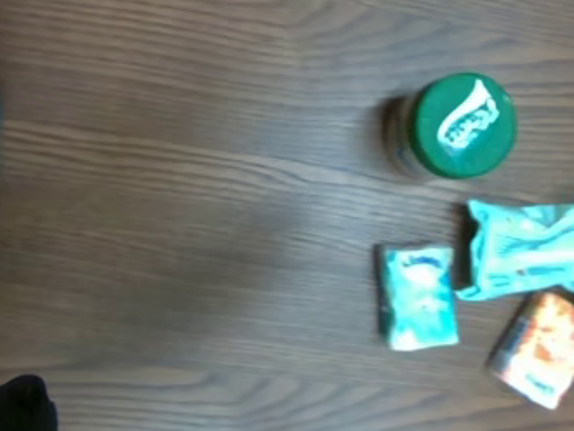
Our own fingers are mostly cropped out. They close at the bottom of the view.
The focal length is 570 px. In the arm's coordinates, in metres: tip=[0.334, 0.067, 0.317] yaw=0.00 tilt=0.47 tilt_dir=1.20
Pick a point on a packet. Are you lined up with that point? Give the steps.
Packet: at (538, 242)
Where the gripper would land: (259, 247)
Offset right in the image ≈ 0.204 m
Offset up in the image ≈ 0.006 m
Image right, in the arm's axes = (cos(yaw), sin(yaw)) = (cos(0.00), sin(0.00)) = (1.000, 0.000)
Image up, in the arm's axes = (-sin(yaw), cos(yaw)) = (0.000, 1.000)
Move = offset right × image right + offset up × image up = 0.204 × (1.000, 0.000) + 0.006 × (0.000, 1.000) = (0.204, 0.006) m
New position = tip + move = (0.334, 0.067) + (0.204, 0.006) = (0.538, 0.073) m
Distance to move = √(0.204² + 0.006²) = 0.204 m
Lined up (within 0.02 m)? 0.204 ≥ 0.02, so no
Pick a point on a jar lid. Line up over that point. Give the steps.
Jar lid: at (465, 115)
Where the gripper would land: (259, 247)
Offset right in the image ≈ 0.120 m
Offset up in the image ≈ 0.088 m
Image right, in the arm's axes = (cos(yaw), sin(yaw)) = (cos(0.00), sin(0.00)) = (1.000, 0.000)
Image up, in the arm's axes = (-sin(yaw), cos(yaw)) = (0.000, 1.000)
Move = offset right × image right + offset up × image up = 0.120 × (1.000, 0.000) + 0.088 × (0.000, 1.000) = (0.120, 0.088) m
New position = tip + move = (0.334, 0.067) + (0.120, 0.088) = (0.454, 0.155) m
Distance to move = √(0.120² + 0.088²) = 0.149 m
Already lined up (within 0.02 m)? 0.149 ≥ 0.02, so no
